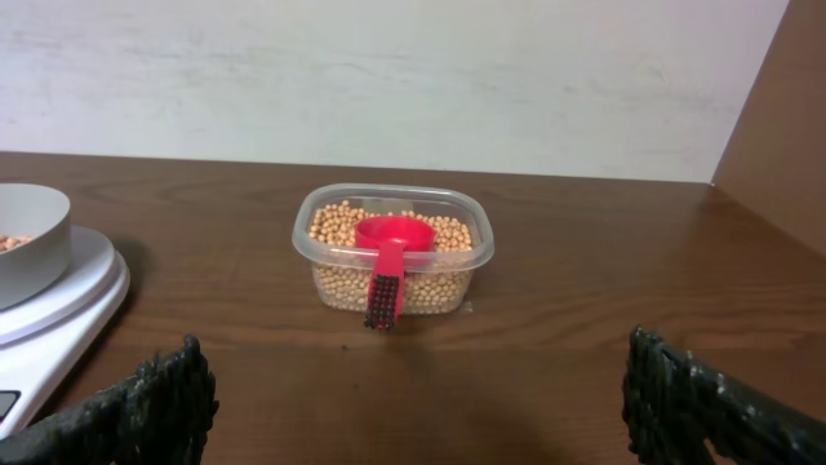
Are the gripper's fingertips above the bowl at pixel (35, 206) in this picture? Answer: no
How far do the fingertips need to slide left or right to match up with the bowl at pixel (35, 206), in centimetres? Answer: left 29.1 centimetres
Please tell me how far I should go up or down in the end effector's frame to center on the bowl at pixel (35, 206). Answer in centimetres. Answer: down 4.5 centimetres
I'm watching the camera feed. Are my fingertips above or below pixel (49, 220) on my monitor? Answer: below
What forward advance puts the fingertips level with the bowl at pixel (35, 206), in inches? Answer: 8.9 inches
